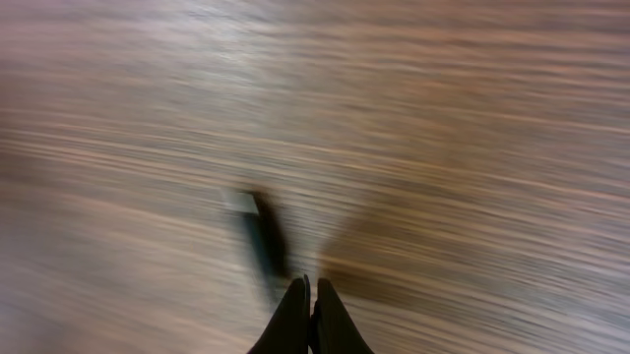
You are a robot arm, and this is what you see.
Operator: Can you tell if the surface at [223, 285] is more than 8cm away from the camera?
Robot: yes
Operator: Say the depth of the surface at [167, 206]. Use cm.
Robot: roughly 11.6cm
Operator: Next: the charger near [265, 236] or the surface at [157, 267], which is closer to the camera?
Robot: the charger near [265, 236]
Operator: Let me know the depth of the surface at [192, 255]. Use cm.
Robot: roughly 11.9cm
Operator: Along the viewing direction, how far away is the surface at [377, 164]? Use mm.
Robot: roughly 85mm
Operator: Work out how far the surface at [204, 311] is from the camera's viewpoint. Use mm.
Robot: roughly 127mm
